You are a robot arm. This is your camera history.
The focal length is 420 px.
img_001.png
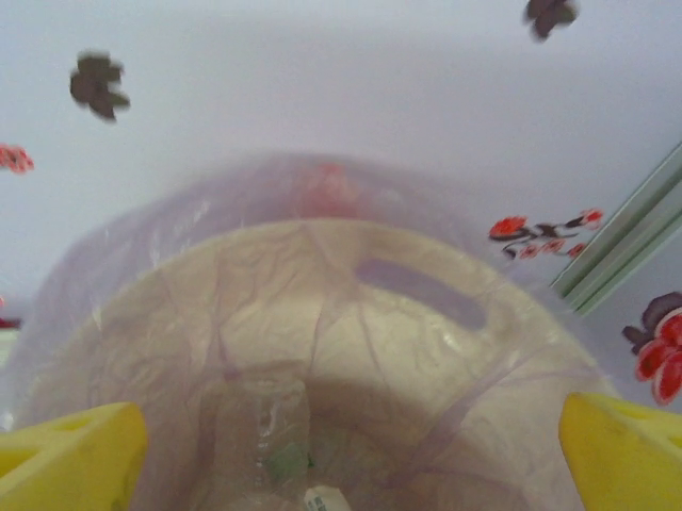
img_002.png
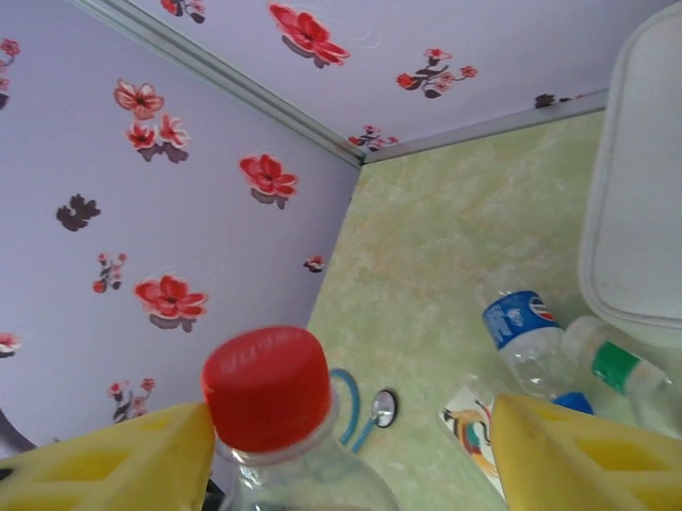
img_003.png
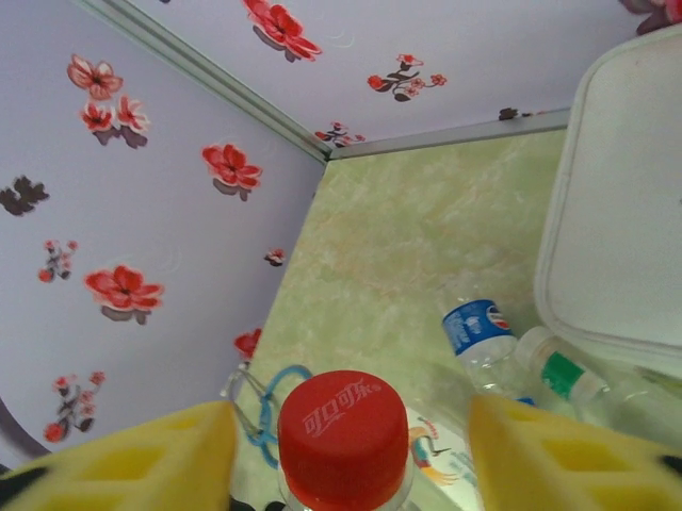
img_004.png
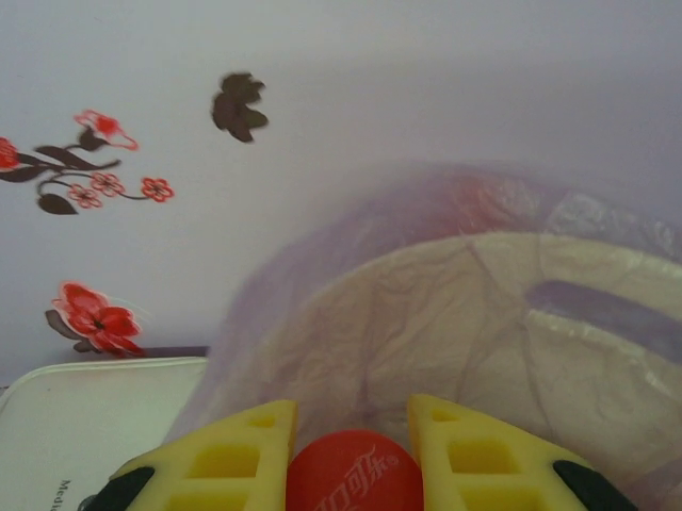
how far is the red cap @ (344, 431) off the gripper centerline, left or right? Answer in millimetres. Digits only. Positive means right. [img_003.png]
-2
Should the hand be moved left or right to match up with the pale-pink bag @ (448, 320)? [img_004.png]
right
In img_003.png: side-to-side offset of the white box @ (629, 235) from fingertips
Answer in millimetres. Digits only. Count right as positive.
+194
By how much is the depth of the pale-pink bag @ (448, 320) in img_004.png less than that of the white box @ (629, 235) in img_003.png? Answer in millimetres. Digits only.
47
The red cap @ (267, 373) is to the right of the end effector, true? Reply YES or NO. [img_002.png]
NO.
